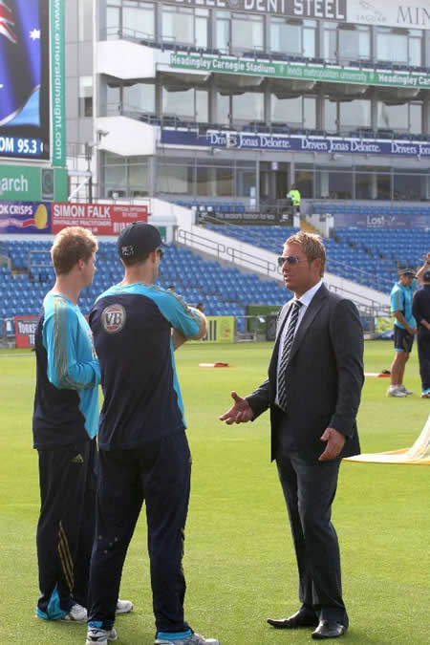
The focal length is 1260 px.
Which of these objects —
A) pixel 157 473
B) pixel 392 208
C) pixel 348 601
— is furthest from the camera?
pixel 392 208

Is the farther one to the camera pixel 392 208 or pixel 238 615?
pixel 392 208

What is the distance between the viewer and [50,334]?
6773 mm

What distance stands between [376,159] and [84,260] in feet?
207

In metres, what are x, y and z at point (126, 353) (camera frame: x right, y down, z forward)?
(-0.44, 0.15, 6.23)

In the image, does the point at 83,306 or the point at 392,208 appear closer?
the point at 83,306

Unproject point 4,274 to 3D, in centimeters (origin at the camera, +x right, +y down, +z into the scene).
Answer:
(-729, -165, 4372)

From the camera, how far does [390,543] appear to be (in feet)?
29.5

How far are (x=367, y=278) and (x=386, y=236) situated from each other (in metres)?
7.87

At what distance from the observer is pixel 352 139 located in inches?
2670

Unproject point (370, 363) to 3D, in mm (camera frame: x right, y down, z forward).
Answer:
(3730, 987, 30359)

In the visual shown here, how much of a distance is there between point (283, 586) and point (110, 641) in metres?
1.56

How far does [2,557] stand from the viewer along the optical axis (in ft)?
28.0

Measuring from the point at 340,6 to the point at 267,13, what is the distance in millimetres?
4731

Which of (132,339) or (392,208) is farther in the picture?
(392,208)

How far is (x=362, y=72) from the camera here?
6769cm

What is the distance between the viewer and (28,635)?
21.7 ft

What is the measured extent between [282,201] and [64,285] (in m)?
55.1

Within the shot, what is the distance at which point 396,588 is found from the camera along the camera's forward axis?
7.64 m

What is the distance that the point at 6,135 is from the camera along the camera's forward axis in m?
42.5

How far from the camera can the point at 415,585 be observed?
7.70 m

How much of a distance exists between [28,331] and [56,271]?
3268 cm

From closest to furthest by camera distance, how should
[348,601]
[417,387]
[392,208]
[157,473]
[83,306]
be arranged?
[157,473] → [348,601] → [417,387] → [83,306] → [392,208]
